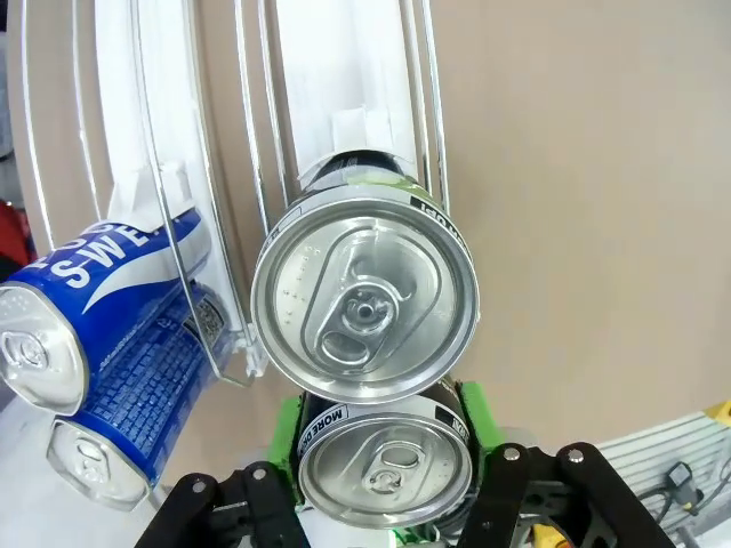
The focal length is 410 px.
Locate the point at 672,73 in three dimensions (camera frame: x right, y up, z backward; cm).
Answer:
(20.1, 14.9, -19.7)

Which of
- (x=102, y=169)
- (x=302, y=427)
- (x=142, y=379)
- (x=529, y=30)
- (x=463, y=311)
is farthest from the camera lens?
(x=102, y=169)

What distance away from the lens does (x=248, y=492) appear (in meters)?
0.095

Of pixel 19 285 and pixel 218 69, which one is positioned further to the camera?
pixel 218 69

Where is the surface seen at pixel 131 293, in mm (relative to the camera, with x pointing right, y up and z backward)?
(-92, 1, -139)

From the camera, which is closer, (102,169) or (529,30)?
(529,30)

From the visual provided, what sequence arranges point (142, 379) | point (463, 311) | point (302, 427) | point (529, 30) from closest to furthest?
point (463, 311) → point (302, 427) → point (142, 379) → point (529, 30)

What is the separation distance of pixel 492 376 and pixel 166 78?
0.286 metres

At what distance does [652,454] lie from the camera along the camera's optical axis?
53.5cm

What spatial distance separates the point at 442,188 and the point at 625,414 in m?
0.260

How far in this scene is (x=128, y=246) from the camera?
0.482 feet

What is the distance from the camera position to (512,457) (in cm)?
10.1

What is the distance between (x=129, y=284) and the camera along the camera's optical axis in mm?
138

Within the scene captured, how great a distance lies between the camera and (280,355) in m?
0.100

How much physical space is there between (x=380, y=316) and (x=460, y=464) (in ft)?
0.173

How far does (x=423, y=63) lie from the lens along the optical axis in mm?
200

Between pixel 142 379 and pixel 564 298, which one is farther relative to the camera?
pixel 564 298

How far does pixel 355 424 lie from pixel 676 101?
0.285 metres

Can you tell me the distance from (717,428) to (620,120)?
0.661 m

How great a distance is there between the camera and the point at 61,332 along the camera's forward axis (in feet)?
0.340

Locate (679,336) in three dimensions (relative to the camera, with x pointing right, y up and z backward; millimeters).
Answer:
(255, -34, -278)

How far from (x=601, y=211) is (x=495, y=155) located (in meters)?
0.083

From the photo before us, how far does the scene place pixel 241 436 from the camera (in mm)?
298
